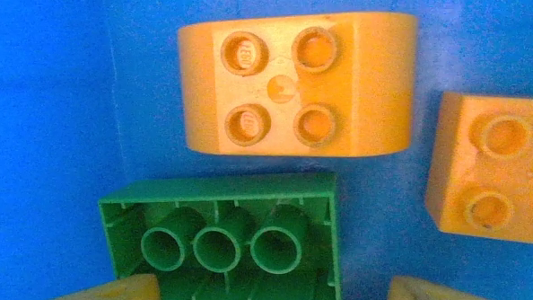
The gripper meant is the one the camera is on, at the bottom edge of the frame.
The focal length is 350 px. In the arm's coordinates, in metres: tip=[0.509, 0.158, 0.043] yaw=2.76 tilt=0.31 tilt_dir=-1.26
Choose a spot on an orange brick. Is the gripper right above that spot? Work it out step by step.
Orange brick: pixel (493, 178)
Where the gripper would land: (274, 290)
Gap right in the picture: about 0.049 m
Gap up in the picture: about 0.034 m
Picture right, in the arm's axes = (cos(yaw), sin(yaw)) = (cos(2.76), sin(2.76)) = (-0.928, 0.372)
Picture up, in the arm's axes = (-sin(yaw), cos(yaw)) = (-0.372, -0.928)
Move = gap right * picture right + gap up * picture up = 0.049 * (-0.928, 0.372) + 0.034 * (-0.372, -0.928) = (-0.058, -0.013) m
Target = tip + move = (0.509, 0.158) + (-0.058, -0.013) = (0.451, 0.145) m
Length of the move = sqrt((-0.058)^2 + (-0.013)^2) = 0.059 m
Lined up (within 0.02 m)? 0.059 >= 0.02, so no
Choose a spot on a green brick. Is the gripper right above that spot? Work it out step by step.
Green brick: pixel (272, 228)
Where the gripper would land: (274, 290)
Gap right in the picture: about 0.001 m
Gap up in the picture: about 0.020 m
Picture right, in the arm's axes = (cos(yaw), sin(yaw)) = (cos(2.76), sin(2.76)) = (-0.928, 0.372)
Picture up, in the arm's axes = (-sin(yaw), cos(yaw)) = (-0.372, -0.928)
Move = gap right * picture right + gap up * picture up = 0.001 * (-0.928, 0.372) + 0.020 * (-0.372, -0.928) = (-0.008, -0.018) m
Target = tip + move = (0.509, 0.158) + (-0.008, -0.018) = (0.501, 0.140) m
Length of the move = sqrt((-0.008)^2 + (-0.018)^2) = 0.01970 m
Lined up (within 0.02 m)? 0.01970 < 0.02, so yes
